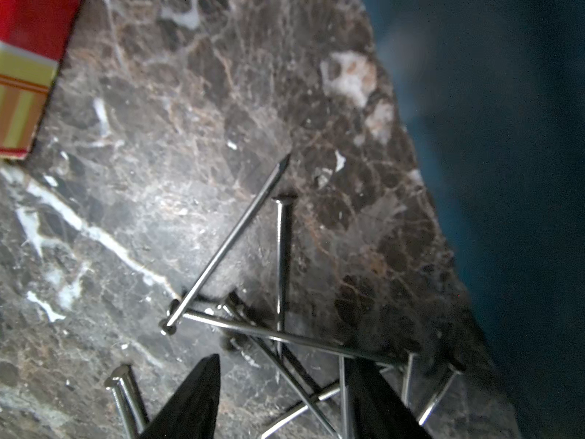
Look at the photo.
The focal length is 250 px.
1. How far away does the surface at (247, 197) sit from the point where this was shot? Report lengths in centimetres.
8.5 cm
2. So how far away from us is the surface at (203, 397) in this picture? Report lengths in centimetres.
7.5 cm
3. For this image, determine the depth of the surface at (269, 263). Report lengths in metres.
0.091 m
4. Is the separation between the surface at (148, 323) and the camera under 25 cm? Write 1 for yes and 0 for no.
1
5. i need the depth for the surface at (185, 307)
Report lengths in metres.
0.095 m
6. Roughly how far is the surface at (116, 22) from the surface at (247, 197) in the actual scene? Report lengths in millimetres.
63 mm
